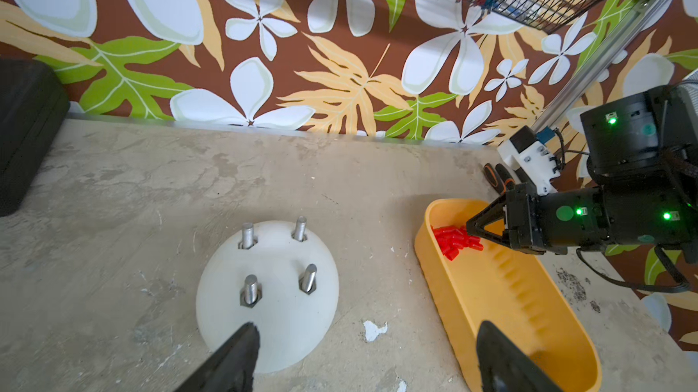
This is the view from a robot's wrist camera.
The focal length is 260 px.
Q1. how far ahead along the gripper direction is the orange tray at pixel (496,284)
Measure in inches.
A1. 9.2 inches

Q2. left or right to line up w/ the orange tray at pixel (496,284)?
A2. right

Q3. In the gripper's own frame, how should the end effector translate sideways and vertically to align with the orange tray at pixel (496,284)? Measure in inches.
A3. right: 7.6 inches, down: 8.4 inches

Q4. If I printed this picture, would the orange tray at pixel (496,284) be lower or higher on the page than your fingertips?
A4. higher

